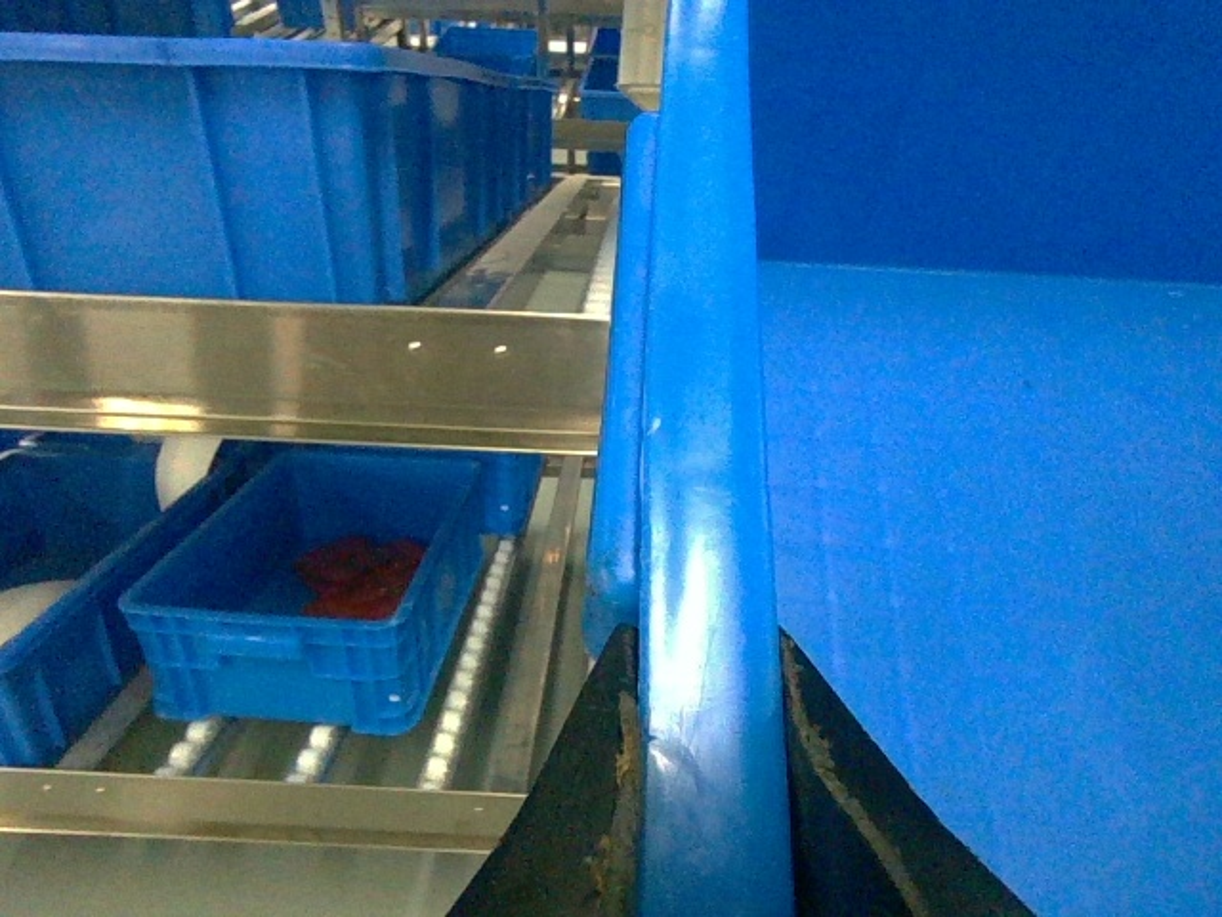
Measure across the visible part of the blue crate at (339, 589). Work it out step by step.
Actual span ≈ 38.1 cm
Endpoints: (150, 575), (466, 600)
Span in pixels = √((466 - 150)² + (600 - 575)²) = 317 px
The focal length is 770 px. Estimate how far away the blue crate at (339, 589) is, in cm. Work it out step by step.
Distance = focal length × actual span / span in pixels = 770 × 38.1 / 317 = 92.5 cm
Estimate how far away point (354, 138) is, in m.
0.462
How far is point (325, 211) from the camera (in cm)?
47.9
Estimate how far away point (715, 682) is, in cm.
7.8
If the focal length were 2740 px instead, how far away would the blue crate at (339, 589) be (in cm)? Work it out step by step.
Distance = focal length × actual span / span in pixels = 2740 × 38.1 / 317 = 329.3 cm
